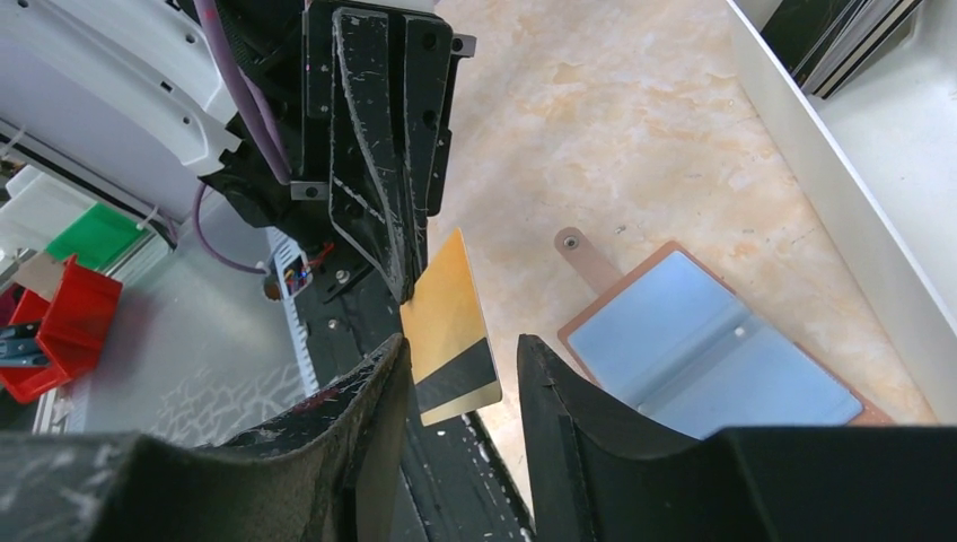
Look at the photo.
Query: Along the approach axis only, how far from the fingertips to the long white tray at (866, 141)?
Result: Approximately 17.7 centimetres.
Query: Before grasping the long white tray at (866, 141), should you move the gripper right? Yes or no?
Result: Yes.
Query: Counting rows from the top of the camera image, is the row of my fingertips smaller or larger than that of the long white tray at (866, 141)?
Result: Larger.
